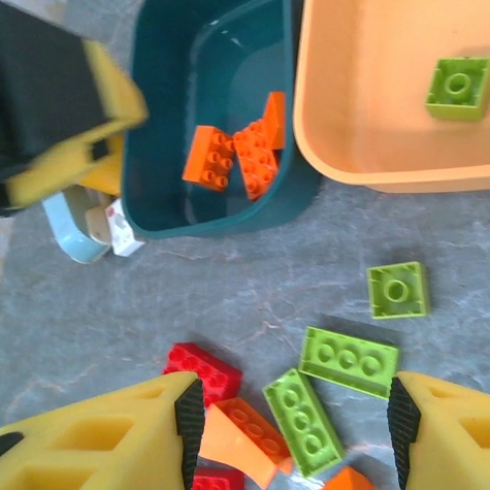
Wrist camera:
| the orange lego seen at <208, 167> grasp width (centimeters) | 4 |
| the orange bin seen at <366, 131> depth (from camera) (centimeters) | 29 |
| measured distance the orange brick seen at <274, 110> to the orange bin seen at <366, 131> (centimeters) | 7 |
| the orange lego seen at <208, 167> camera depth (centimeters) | 34 |
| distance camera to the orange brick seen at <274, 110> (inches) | 12 |
